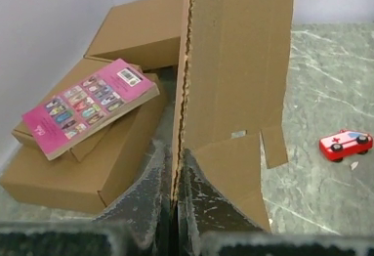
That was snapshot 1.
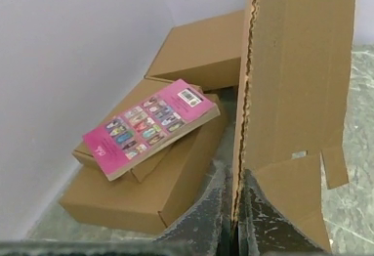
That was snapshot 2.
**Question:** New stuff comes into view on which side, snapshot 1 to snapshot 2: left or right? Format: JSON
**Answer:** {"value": "left"}

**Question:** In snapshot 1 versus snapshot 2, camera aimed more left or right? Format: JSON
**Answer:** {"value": "right"}

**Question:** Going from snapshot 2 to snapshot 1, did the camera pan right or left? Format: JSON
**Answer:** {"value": "right"}

